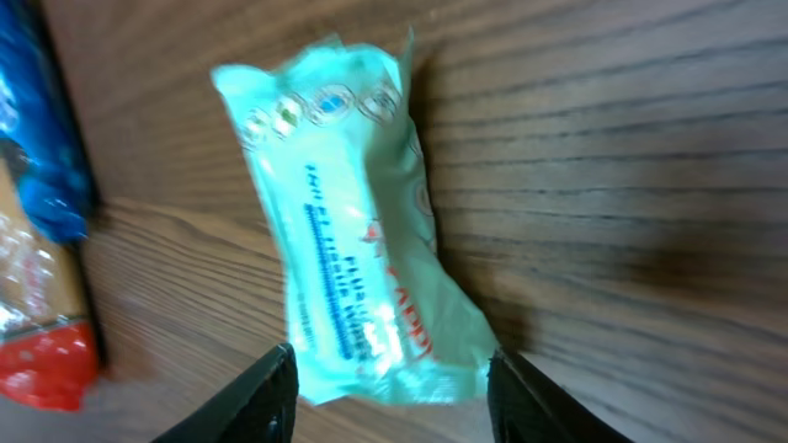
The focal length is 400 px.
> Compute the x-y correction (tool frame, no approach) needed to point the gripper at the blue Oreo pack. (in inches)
9.2 in left and 0.4 in up
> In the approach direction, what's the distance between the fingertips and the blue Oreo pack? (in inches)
7.3 in
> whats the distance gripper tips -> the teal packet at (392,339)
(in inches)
0.9 in
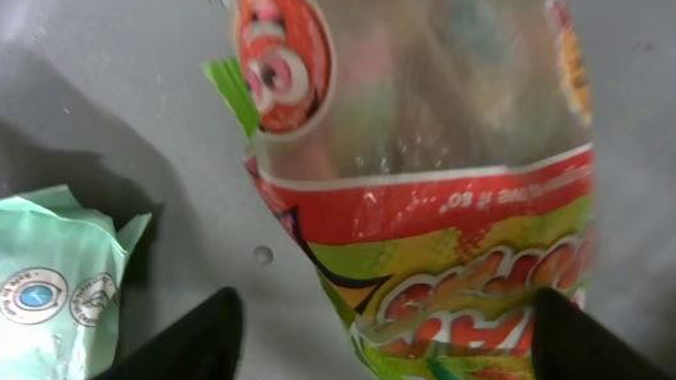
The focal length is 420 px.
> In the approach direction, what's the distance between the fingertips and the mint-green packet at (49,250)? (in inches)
0.9 in
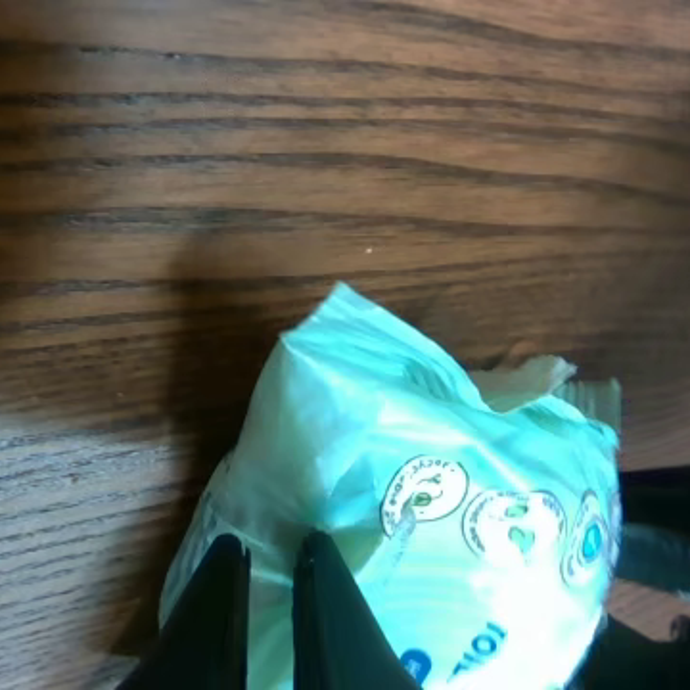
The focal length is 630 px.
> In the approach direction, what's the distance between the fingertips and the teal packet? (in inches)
0.2 in
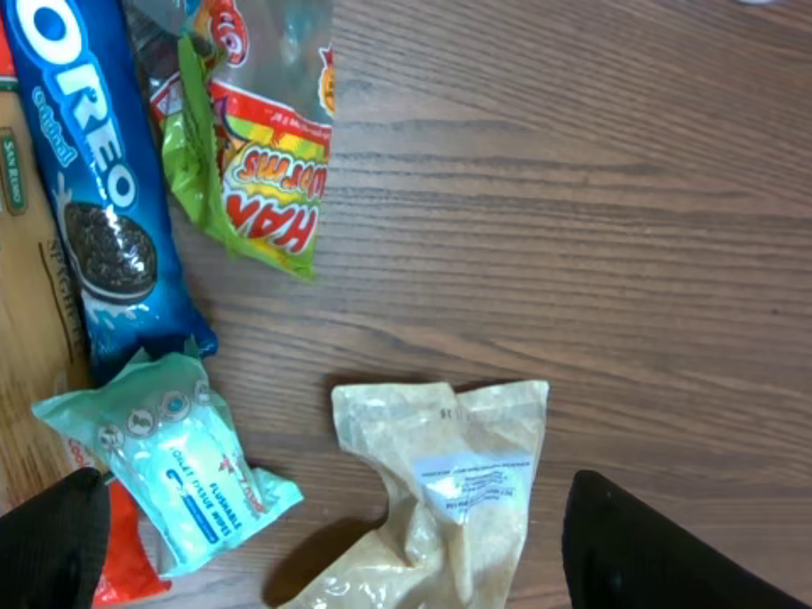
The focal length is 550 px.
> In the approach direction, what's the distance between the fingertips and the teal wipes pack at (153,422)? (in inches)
4.8 in
